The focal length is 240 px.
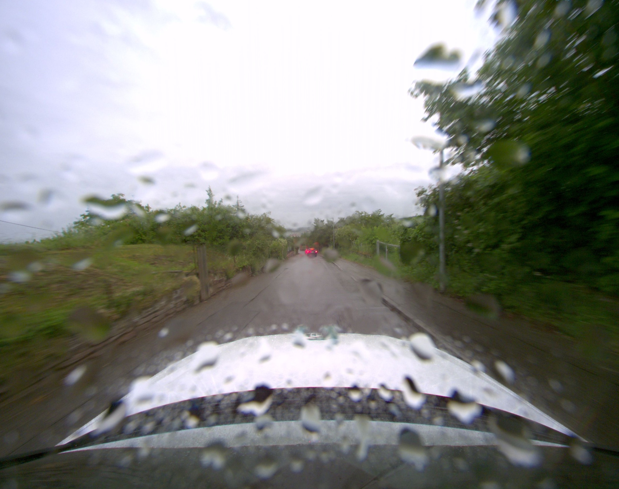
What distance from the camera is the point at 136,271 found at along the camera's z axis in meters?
6.60

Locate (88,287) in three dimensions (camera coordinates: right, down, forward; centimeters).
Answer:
(-443, 85, 480)

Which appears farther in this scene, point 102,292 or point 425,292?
point 425,292

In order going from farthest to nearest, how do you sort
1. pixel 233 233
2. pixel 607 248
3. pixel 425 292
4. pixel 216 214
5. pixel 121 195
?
pixel 121 195 → pixel 233 233 → pixel 216 214 → pixel 425 292 → pixel 607 248

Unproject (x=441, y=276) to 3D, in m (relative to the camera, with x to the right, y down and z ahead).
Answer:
(4.06, 0.97, 7.17)

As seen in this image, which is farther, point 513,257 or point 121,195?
point 121,195

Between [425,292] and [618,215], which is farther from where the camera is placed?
[425,292]

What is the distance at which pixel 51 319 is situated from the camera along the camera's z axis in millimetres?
2903

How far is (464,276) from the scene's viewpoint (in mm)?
4908

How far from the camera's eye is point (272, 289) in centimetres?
893

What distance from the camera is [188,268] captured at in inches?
309

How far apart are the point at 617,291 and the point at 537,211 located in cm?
171

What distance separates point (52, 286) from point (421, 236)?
32.9 ft

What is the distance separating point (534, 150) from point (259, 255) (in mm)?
12279

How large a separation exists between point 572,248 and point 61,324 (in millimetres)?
7701

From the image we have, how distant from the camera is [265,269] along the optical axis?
14.8 metres

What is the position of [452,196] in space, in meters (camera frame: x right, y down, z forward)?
(3.88, -1.29, 6.34)

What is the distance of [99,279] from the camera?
5.39m

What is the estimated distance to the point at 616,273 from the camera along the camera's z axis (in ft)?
10.9

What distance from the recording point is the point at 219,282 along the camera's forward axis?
26.8ft

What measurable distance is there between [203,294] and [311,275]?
21.1 ft

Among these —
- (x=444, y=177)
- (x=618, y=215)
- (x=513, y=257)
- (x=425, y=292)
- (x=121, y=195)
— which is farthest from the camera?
(x=121, y=195)

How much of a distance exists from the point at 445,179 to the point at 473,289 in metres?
2.99
